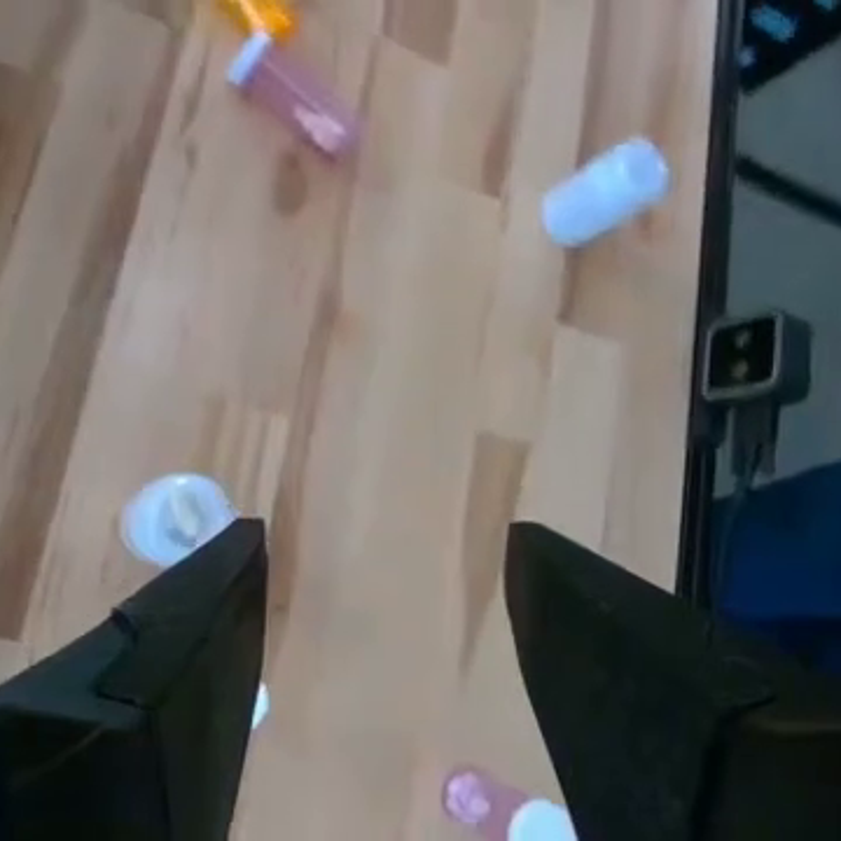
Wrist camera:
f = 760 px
planar TCP move to the white cap at (615,188): right by 13 centimetres, up by 4 centimetres
claw tip to the pink bottle at (267,78) distance: 31 centimetres
